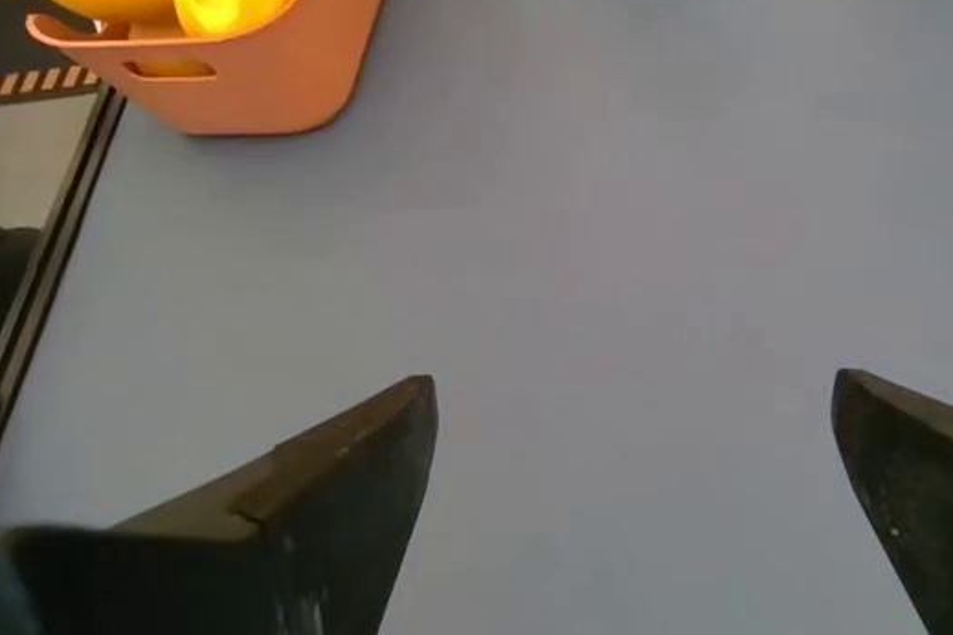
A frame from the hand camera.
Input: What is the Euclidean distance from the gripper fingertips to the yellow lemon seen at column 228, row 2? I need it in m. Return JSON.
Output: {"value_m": 0.280}
